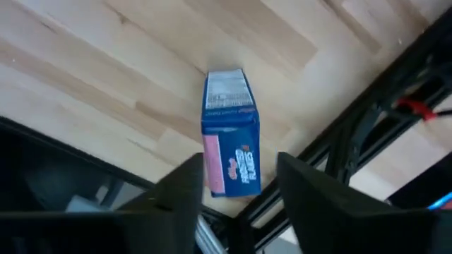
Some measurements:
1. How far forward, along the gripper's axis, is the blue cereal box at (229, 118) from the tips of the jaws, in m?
0.051
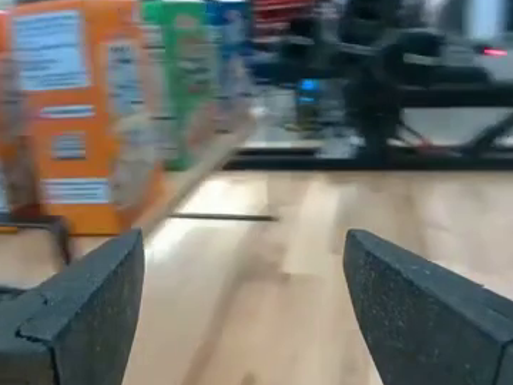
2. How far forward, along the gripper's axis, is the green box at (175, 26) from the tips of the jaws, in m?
0.251
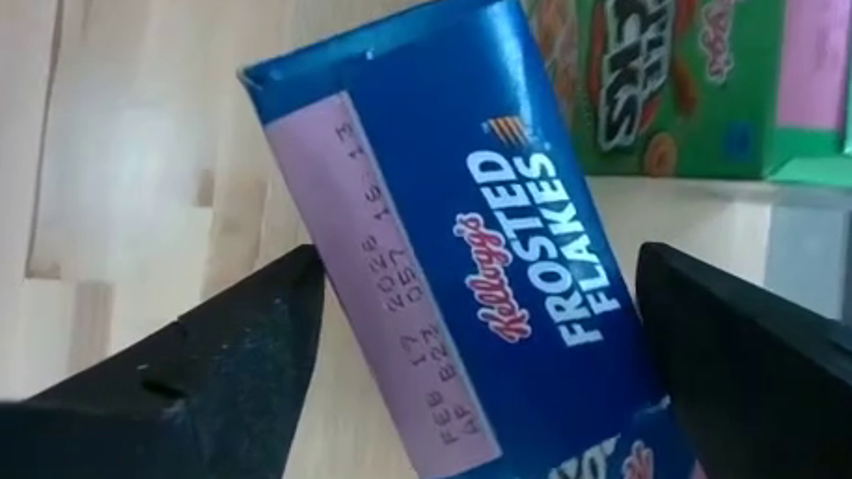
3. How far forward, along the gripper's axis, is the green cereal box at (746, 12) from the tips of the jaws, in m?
0.018
